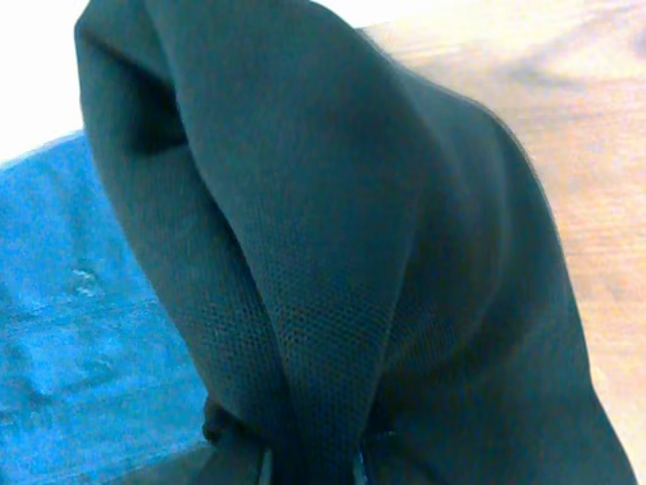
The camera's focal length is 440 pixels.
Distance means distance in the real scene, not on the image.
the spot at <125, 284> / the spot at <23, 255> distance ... 0.081 metres
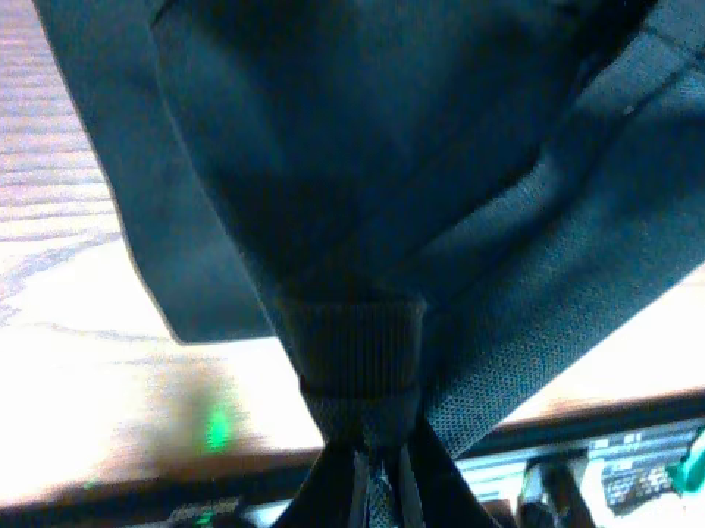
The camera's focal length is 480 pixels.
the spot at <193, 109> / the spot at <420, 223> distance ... 0.098 metres
